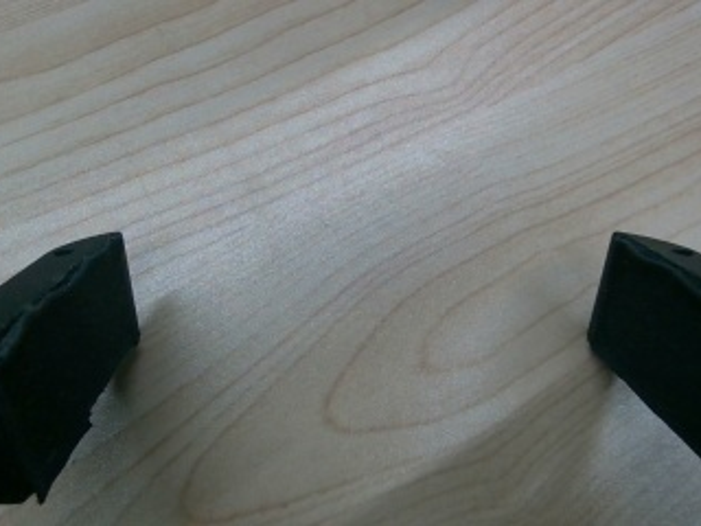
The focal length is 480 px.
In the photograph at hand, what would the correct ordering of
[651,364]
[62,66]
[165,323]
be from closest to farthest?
[651,364] → [165,323] → [62,66]

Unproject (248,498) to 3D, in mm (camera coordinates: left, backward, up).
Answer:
(19, -89, -44)

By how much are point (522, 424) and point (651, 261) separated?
42mm

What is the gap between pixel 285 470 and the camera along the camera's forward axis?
0.09m

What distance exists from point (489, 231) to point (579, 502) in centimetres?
5.9

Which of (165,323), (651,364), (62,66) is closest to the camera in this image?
(651,364)

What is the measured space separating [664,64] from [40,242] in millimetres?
172

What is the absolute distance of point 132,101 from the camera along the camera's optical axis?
0.12 metres

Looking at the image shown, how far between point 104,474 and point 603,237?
120 mm

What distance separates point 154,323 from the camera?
0.10 metres

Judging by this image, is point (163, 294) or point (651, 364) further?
point (163, 294)

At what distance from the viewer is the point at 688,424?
7.0cm

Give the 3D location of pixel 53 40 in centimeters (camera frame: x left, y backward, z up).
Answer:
(8.4, -13.0, 6.3)

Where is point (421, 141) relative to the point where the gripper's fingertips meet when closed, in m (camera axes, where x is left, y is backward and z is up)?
(-0.013, -0.011, 0.033)

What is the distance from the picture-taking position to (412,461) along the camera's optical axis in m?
0.09

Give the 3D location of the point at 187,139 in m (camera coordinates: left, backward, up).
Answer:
(0.042, -0.119, 0.032)

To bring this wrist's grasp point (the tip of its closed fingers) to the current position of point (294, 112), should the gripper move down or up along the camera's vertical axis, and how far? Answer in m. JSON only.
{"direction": "up", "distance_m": 0.042}

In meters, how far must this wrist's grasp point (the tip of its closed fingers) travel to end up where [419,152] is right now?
0.03

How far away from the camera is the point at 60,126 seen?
4.68 inches

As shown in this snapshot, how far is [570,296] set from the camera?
0.356ft

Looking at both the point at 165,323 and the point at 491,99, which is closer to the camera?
the point at 165,323

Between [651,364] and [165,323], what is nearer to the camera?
[651,364]

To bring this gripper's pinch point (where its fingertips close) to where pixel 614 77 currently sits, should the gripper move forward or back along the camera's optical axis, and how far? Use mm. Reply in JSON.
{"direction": "forward", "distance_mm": 24}

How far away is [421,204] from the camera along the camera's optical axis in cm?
11.6

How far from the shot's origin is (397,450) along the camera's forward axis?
94mm

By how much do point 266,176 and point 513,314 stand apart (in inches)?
2.60

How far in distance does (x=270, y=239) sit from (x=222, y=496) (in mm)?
54
